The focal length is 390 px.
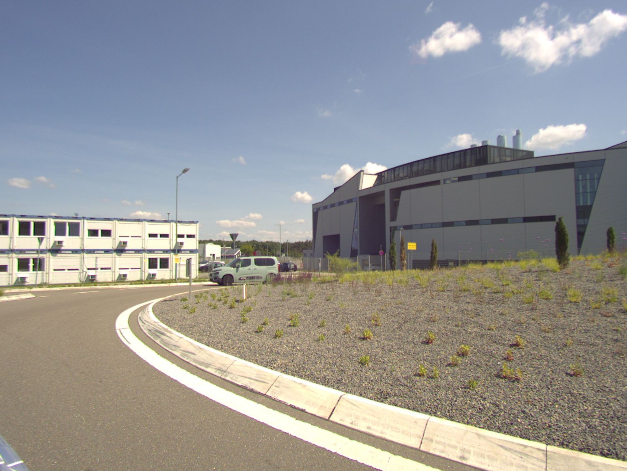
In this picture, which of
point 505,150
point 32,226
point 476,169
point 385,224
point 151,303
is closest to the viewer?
point 151,303

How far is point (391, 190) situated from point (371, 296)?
59481 millimetres

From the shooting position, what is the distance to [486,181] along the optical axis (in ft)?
176

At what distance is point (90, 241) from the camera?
32647mm

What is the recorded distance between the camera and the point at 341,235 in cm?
7942

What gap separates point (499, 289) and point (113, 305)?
10872 millimetres

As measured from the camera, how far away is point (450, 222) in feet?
186

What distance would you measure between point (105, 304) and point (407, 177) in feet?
203

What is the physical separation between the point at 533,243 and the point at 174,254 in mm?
42633

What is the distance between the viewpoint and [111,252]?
33.4 m

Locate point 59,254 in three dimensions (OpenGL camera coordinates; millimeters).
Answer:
(-21034, -1517, -31378)

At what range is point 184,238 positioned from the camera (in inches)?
1447

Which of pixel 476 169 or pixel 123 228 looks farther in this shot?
pixel 476 169

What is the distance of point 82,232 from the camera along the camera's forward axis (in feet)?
106

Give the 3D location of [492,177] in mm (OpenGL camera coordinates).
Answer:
(23646, 7482, -53226)

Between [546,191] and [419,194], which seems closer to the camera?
[546,191]

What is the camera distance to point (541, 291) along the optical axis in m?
7.11

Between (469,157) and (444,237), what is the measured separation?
1279cm

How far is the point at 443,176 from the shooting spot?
57.7 meters

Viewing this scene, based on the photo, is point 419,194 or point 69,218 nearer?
point 69,218

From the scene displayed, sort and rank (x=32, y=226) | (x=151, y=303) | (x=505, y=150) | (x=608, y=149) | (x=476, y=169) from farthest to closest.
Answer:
(x=505, y=150) > (x=476, y=169) > (x=608, y=149) > (x=32, y=226) > (x=151, y=303)

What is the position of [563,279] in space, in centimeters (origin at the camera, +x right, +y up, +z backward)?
(493, -86, -803)

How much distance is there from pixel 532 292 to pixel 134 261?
33.9 m
